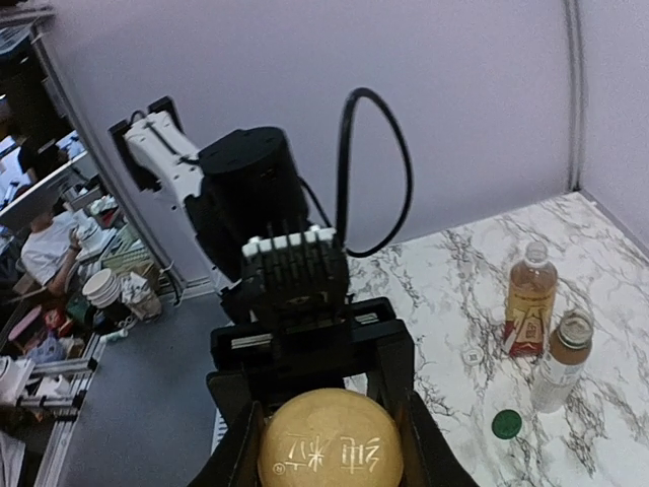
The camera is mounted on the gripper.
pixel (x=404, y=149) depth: 666 millimetres
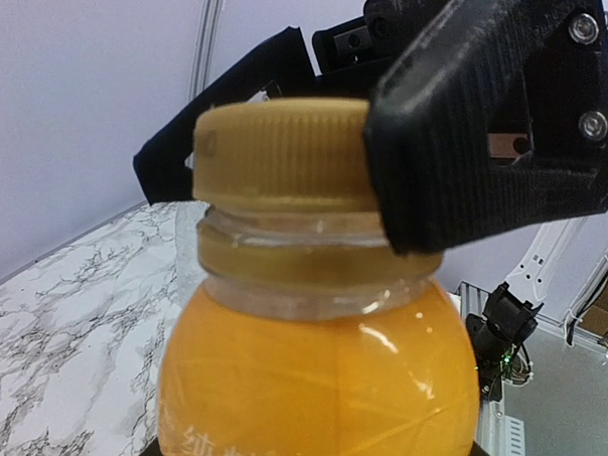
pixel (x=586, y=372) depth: 488 millimetres
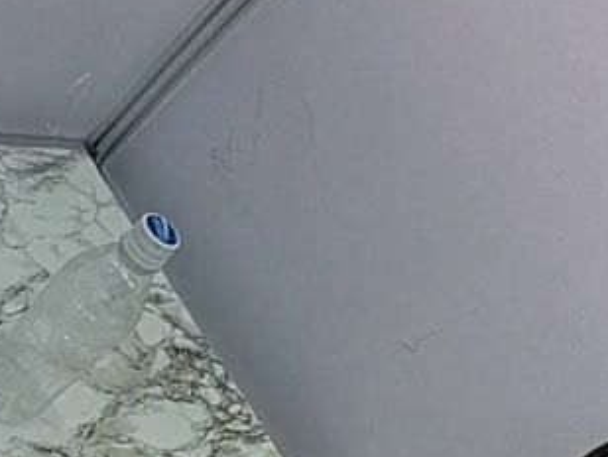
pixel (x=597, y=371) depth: 632 millimetres
